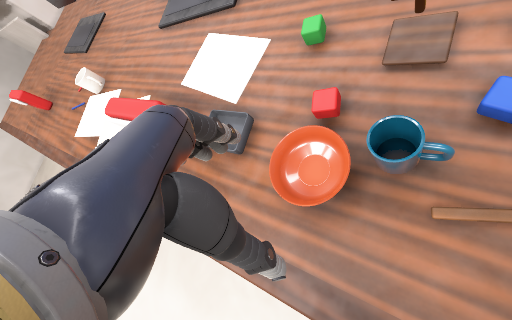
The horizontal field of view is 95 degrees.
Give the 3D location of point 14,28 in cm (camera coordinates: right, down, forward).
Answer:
(-225.5, -122.8, 220.1)

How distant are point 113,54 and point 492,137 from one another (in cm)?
146.3

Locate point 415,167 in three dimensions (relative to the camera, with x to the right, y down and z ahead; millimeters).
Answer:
(259, 12, 382)

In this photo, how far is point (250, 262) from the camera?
5.27 inches

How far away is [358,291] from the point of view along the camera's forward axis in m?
0.374

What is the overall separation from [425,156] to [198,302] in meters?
1.479

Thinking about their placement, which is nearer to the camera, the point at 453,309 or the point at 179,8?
the point at 453,309

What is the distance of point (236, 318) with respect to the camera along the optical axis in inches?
49.45

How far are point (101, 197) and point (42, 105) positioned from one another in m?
1.884

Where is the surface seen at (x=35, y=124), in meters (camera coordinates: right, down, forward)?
(-1.456, -0.234, 1.557)

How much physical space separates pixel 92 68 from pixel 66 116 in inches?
11.82

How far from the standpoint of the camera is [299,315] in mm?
1103

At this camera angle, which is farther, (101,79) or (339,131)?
(101,79)

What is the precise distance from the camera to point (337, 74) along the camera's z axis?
0.505m

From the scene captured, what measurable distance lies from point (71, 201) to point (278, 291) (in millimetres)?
448

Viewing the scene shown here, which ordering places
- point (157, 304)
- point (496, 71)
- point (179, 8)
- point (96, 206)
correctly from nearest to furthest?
point (96, 206), point (496, 71), point (179, 8), point (157, 304)

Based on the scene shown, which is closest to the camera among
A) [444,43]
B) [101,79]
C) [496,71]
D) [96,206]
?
[96,206]

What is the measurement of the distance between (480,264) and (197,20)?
1001 mm

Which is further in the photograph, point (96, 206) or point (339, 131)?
point (339, 131)

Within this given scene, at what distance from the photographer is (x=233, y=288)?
131.5 centimetres

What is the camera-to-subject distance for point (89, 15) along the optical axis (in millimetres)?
1645

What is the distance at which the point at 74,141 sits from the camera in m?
1.137

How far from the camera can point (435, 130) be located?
15.07 inches
